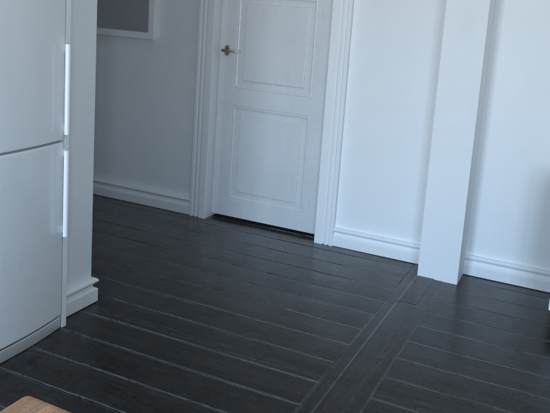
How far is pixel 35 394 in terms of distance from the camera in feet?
8.27

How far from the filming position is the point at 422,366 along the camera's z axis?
2832 millimetres

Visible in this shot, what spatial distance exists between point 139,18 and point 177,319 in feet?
7.33

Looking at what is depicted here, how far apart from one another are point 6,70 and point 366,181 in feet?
7.26

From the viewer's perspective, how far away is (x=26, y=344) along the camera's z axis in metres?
2.80

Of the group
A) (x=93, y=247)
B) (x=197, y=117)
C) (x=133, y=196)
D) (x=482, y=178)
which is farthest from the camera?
(x=133, y=196)

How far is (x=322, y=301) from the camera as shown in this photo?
3.40 metres

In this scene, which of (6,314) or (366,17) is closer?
(6,314)

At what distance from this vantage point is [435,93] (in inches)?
145

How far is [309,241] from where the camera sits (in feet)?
13.8

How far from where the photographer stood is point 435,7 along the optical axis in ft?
11.7

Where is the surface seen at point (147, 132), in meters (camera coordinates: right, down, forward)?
(-0.87, -0.51, 4.62)

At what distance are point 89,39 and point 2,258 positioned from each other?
97 centimetres

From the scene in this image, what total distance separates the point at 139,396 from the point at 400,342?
1153 millimetres

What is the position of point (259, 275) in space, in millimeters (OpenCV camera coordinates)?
(-78, 362, 3663)

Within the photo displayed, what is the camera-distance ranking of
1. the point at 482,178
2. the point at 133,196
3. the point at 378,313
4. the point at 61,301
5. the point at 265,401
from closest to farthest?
the point at 265,401
the point at 61,301
the point at 378,313
the point at 482,178
the point at 133,196

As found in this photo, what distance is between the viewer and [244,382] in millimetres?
2657

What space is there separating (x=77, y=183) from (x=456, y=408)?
181 centimetres

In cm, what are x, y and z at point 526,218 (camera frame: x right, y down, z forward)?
(138, 7, 362)

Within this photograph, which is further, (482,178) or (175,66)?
(175,66)

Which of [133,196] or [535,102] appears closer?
[535,102]

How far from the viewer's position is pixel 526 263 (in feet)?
12.1

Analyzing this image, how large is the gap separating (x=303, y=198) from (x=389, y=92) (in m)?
0.91
